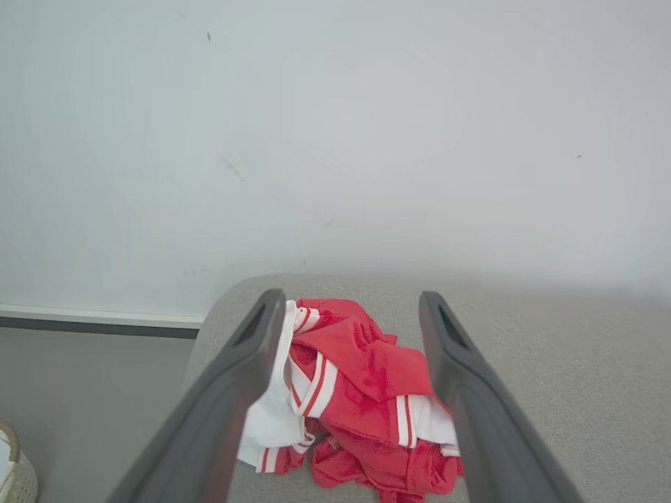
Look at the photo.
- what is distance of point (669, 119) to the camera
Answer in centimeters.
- Approx. 41.6 cm.
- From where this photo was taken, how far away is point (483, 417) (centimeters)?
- Approx. 6.4 cm.
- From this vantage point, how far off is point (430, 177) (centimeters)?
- Approx. 49.6 cm.
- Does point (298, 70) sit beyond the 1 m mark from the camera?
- No.
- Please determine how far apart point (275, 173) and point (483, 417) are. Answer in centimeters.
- Approx. 48.1 cm.
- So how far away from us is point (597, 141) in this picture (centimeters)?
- Approx. 44.3 cm.
